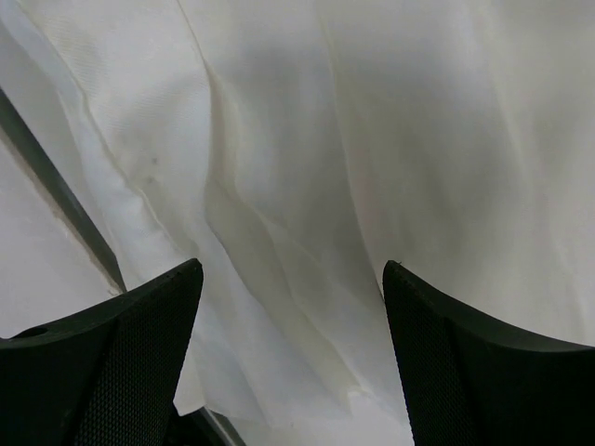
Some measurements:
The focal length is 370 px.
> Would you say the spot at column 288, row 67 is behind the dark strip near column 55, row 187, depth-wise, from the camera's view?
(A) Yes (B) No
(B)
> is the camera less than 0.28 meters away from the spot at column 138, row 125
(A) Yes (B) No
(A)
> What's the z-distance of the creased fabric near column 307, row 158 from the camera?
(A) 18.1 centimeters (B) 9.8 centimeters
(A)
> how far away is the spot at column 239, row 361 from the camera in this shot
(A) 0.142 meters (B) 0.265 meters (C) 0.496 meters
(B)
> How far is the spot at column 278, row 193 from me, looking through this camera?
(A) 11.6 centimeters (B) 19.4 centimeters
(B)
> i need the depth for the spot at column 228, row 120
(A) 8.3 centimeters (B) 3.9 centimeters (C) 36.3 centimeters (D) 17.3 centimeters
(D)
